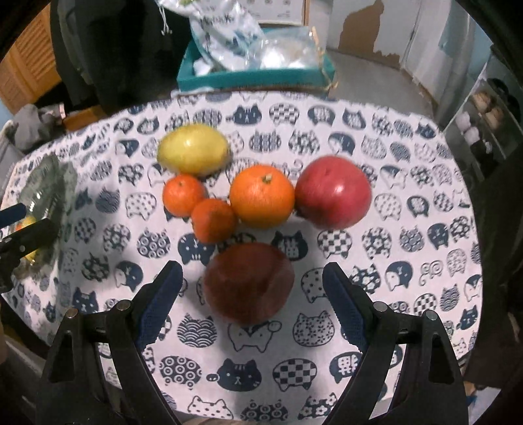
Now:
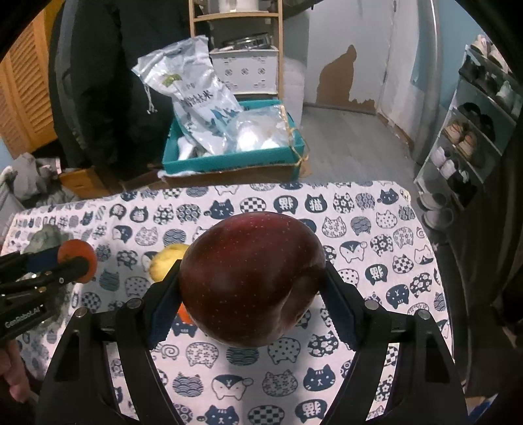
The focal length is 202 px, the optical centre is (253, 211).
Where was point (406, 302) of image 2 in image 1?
[446, 245]
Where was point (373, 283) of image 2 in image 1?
[414, 216]
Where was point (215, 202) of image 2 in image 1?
[239, 107]
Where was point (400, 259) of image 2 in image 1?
[441, 196]
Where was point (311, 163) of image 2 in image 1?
hidden
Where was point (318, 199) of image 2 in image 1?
[357, 116]
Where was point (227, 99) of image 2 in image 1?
[249, 24]
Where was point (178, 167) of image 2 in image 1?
[194, 83]
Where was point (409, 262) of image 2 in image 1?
[449, 201]
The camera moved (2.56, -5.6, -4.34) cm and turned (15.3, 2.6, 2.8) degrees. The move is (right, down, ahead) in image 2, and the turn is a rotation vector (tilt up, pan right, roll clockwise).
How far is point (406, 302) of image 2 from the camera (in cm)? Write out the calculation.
Same point in image 1: (446, 245)
Lens distortion: too large to triangulate
Depth ≈ 20.9 cm
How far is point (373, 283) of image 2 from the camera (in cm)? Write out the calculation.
Same point in image 1: (414, 216)
Lens distortion: too large to triangulate
Depth ≈ 24.4 cm
